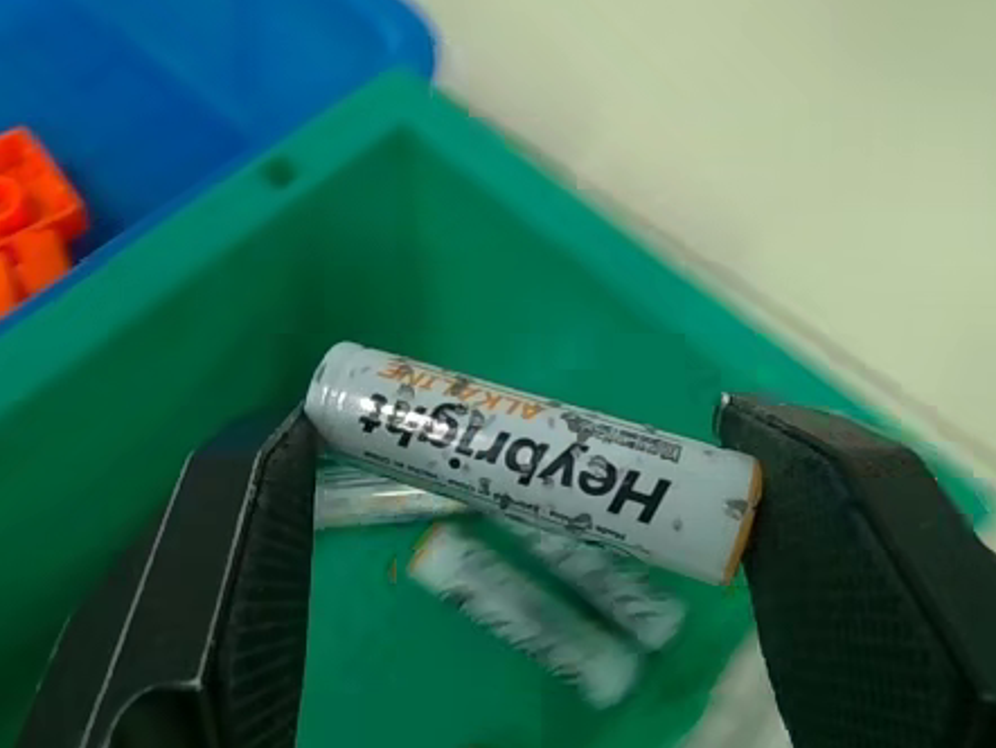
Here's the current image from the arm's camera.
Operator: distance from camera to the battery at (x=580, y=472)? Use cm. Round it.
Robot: 9
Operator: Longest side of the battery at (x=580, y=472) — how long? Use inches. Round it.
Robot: 2
